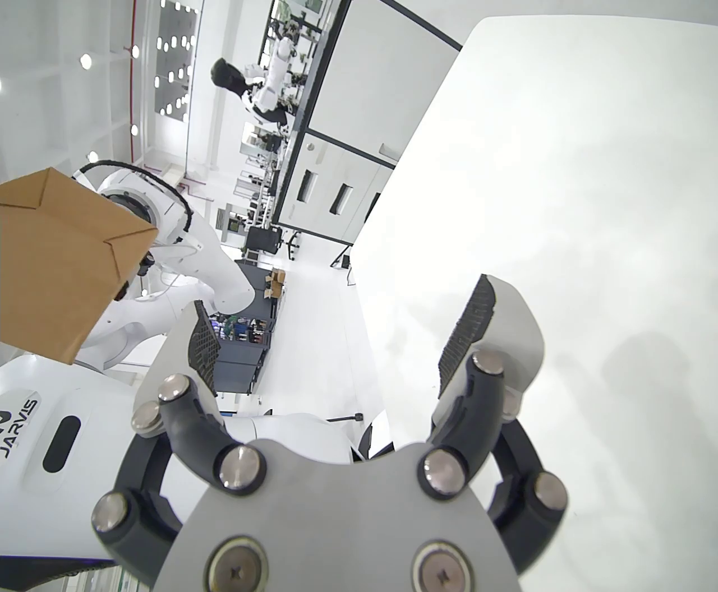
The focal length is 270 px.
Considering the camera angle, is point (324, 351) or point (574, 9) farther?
point (324, 351)

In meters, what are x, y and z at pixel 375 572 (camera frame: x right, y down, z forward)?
(0.004, 0.051, 0.044)

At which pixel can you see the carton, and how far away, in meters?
[60, 264], 0.136 meters

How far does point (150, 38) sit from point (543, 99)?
726.6 cm

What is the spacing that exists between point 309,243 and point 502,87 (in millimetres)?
3511

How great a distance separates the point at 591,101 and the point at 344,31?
2.086ft

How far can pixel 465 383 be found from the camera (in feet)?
0.241

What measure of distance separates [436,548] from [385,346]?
1.624ft

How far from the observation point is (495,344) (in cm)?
7.9

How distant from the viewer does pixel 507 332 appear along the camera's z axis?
0.260 feet

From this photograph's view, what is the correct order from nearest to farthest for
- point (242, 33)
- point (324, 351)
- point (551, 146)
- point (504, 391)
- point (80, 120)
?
point (504, 391)
point (551, 146)
point (324, 351)
point (80, 120)
point (242, 33)

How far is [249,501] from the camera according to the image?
54 millimetres

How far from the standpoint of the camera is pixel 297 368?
306.5 centimetres

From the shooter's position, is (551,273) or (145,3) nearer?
(551,273)

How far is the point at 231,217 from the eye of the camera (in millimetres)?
5984

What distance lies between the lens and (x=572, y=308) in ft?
0.823

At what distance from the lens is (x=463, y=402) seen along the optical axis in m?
0.069

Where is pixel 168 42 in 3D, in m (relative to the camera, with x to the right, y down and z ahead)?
(-3.566, -4.731, 4.853)
